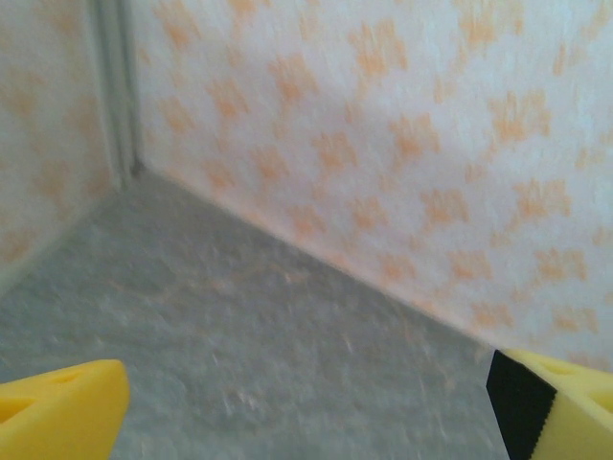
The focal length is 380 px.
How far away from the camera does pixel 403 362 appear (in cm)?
47.9

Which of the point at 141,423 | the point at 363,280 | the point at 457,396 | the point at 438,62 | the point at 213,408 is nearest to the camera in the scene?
the point at 438,62

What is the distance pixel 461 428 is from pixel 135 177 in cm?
54.8

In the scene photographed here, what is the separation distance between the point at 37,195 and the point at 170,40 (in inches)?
9.95

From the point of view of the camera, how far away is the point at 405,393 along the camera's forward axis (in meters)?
0.45

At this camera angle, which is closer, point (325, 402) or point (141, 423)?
point (141, 423)

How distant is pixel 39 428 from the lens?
2.59 inches

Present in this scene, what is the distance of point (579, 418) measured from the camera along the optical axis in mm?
66

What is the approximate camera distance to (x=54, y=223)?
48.2 centimetres

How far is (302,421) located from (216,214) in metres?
0.30

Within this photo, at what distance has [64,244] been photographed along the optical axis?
0.46 meters

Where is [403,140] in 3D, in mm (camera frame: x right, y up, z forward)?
(108, 96, 398)

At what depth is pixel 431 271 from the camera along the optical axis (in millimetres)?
503

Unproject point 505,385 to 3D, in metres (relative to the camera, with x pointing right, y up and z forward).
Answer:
(0.049, -0.037, 0.089)

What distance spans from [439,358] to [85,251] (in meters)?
0.47

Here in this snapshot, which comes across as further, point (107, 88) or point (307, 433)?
point (107, 88)

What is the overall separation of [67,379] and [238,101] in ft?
1.36

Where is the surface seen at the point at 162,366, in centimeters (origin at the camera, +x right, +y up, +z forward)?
(-15.0, -14.6, 40.4)

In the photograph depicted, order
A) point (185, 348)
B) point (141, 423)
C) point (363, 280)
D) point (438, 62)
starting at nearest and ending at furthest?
point (438, 62), point (141, 423), point (185, 348), point (363, 280)

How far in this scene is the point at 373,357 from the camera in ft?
1.55

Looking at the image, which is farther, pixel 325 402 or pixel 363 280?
pixel 363 280

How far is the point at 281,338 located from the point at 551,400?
1.320ft

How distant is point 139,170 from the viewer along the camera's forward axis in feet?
1.86
